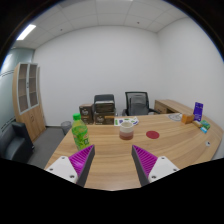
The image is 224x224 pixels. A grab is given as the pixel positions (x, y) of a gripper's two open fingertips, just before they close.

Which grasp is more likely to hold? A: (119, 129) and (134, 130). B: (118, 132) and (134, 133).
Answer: A

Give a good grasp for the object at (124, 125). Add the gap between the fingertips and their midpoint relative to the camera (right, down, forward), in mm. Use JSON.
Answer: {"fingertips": [[119, 128], [134, 129]], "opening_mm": 90, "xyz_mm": [81, 100, 485]}

